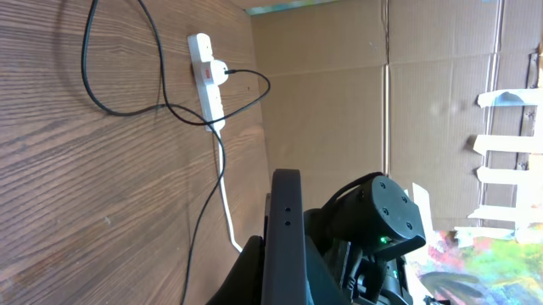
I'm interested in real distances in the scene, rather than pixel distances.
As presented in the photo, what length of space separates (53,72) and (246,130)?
0.58 meters

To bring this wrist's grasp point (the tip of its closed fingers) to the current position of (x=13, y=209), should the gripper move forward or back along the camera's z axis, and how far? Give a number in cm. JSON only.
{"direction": "forward", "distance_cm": 16.5}

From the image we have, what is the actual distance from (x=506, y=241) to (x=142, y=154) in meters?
1.15

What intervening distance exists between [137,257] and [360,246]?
0.34 m

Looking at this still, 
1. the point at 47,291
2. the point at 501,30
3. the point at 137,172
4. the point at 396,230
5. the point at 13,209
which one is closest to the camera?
the point at 396,230

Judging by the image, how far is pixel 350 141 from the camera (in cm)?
96.0

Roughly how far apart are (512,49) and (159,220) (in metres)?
1.01

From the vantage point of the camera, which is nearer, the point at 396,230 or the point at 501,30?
the point at 396,230

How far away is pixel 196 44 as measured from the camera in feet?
1.85

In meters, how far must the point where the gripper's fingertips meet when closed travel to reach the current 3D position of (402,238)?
0.16

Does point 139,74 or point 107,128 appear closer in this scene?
point 107,128

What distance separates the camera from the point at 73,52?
324 mm

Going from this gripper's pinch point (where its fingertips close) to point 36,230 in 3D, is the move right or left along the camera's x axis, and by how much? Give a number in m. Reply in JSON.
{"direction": "left", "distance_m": 0.239}

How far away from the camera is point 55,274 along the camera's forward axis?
29.3cm

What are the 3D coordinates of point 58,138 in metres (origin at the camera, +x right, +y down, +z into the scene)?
(-0.237, -0.016, 0.304)

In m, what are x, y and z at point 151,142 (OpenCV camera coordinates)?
(-0.196, -0.017, 0.447)

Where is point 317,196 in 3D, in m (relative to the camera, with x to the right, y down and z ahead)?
(0.172, 0.164, 1.049)

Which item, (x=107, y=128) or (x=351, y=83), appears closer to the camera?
(x=107, y=128)

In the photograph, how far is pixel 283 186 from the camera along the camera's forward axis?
10.2 cm

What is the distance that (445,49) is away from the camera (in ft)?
2.67

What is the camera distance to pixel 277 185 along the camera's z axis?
102mm

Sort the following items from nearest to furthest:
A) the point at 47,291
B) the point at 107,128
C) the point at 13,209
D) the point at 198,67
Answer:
the point at 13,209 < the point at 47,291 < the point at 107,128 < the point at 198,67

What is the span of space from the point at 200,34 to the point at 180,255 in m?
0.44

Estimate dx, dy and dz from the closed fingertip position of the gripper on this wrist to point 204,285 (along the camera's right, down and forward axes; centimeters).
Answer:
(-14.3, 25.1, 49.2)

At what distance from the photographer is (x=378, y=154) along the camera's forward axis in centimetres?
94.8

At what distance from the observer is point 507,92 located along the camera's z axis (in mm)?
803

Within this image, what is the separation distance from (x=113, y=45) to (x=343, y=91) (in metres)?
0.71
